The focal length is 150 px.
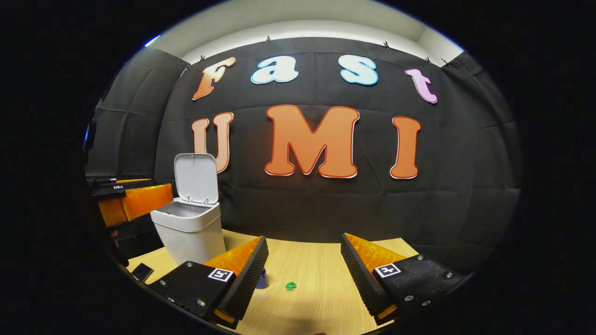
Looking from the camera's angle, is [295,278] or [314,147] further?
[314,147]

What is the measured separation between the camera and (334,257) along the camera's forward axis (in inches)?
23.16

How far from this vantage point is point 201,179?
0.544 m

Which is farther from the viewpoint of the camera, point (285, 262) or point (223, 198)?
point (223, 198)

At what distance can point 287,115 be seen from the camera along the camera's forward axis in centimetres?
63.9

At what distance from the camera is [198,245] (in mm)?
363

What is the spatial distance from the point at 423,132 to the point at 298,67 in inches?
31.34

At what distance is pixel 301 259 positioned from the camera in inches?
22.47

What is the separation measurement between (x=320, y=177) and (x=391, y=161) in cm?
36.9

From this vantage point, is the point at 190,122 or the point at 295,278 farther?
the point at 190,122

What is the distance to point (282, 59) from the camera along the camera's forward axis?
605mm

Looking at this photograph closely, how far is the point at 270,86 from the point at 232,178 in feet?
1.824

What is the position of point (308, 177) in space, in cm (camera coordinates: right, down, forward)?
(4.1, 3.2, 67.4)

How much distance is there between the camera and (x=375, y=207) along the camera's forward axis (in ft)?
2.197

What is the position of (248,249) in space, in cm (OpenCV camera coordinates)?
(-4.4, 7.7, 10.8)

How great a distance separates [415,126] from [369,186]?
1.550 ft

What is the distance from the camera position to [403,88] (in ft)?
1.913
